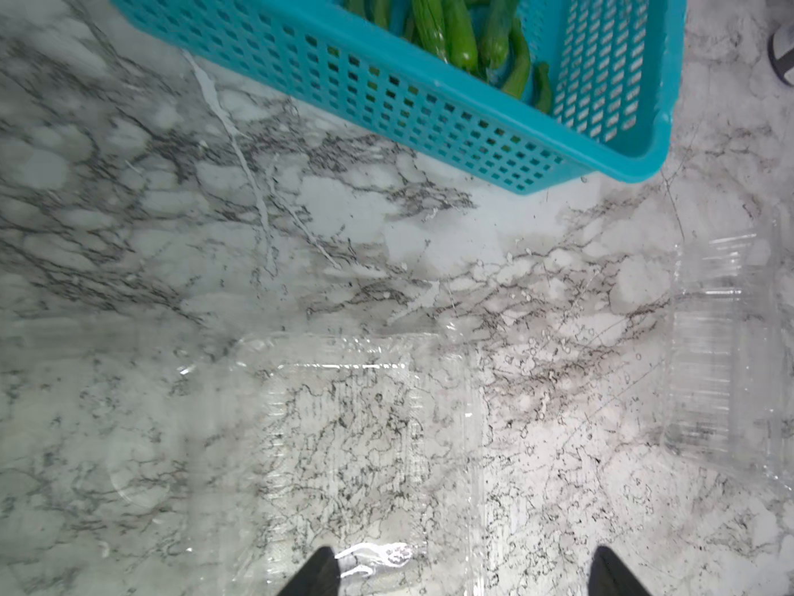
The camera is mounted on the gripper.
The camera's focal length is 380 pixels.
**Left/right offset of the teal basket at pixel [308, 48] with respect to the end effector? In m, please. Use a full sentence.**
The left-right offset of the teal basket at pixel [308, 48] with respect to the end effector is 0.074 meters left.

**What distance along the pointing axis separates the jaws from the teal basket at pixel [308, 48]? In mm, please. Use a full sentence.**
The forward distance from the fingertips along the gripper's axis to the teal basket at pixel [308, 48] is 175 millimeters.

